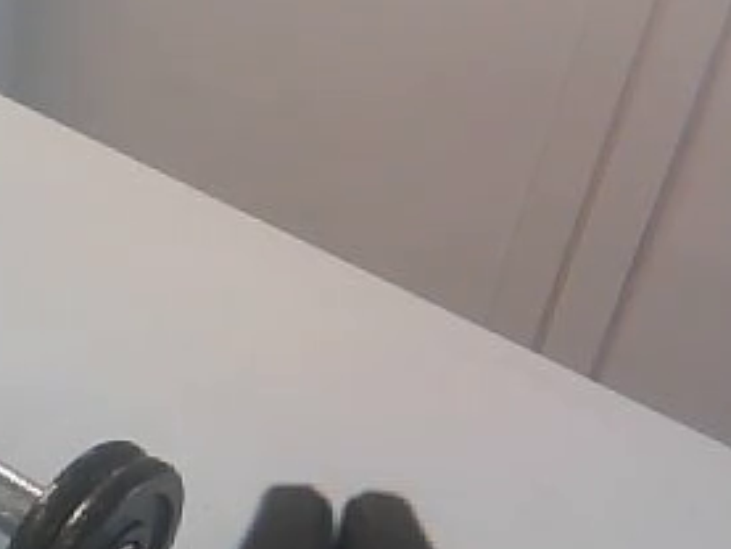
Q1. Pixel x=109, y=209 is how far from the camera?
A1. about 0.898 meters

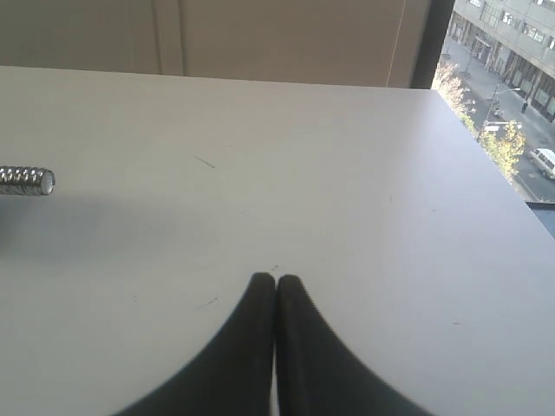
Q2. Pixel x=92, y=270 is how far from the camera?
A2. about 0.343 meters

